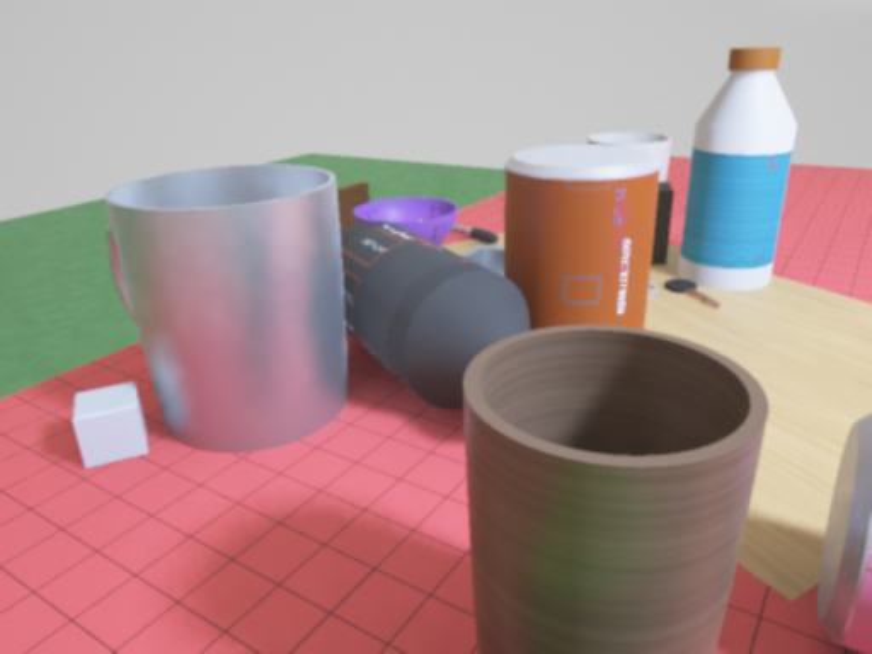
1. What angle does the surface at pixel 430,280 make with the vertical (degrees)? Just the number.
65
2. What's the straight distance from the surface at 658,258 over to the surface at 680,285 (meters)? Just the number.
0.054
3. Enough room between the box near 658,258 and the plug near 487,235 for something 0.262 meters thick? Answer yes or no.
no
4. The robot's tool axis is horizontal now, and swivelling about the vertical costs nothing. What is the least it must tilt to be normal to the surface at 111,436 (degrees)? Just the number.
0
